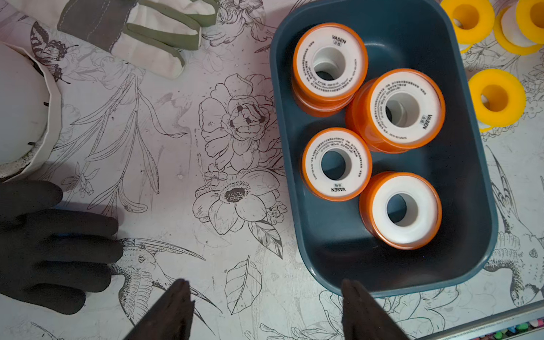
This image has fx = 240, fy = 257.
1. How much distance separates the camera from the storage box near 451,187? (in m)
Close to 0.241 m.
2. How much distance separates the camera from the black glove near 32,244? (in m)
Close to 0.254 m.
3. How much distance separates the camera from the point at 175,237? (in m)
Close to 0.281 m.
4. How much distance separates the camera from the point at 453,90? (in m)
Close to 0.220 m.
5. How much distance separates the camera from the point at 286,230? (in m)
Close to 0.277 m.
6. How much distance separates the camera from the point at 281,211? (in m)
Close to 0.278 m.
